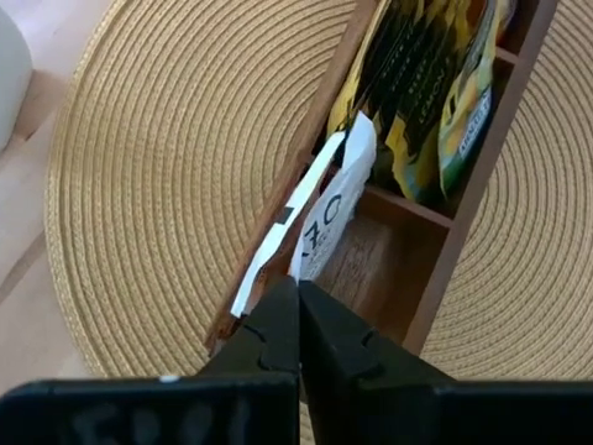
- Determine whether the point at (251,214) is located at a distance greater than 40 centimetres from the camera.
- No.
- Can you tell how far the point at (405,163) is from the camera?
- Around 14.6 centimetres.
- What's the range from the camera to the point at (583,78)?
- Around 23.4 centimetres.
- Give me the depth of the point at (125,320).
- Around 19.1 centimetres.
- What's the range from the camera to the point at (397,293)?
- Around 19.4 centimetres.
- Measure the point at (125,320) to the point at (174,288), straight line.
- Around 2.9 centimetres.
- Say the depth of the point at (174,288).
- Around 19.6 centimetres.
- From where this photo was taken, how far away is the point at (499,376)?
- Around 21.1 centimetres.
